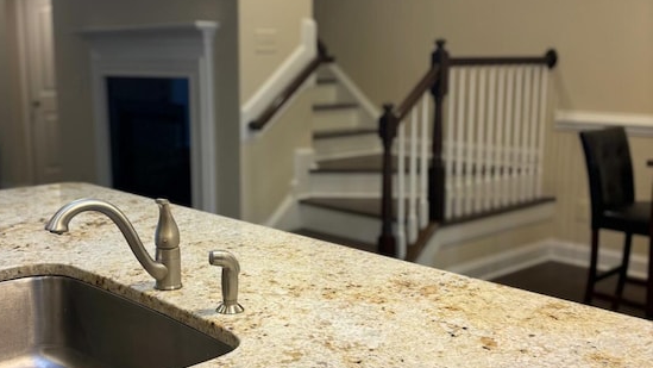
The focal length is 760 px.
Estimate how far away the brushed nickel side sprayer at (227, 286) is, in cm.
140.1
